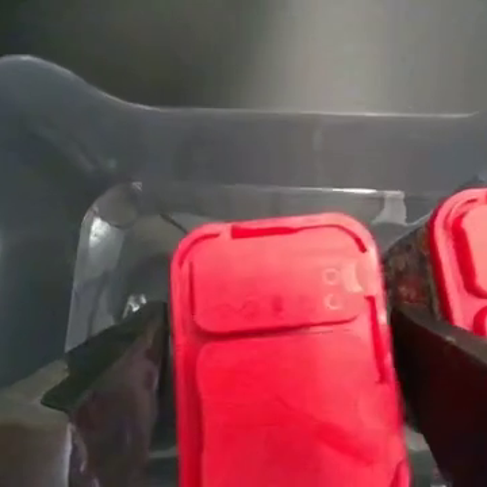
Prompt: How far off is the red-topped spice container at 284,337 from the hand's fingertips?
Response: about 18 millimeters

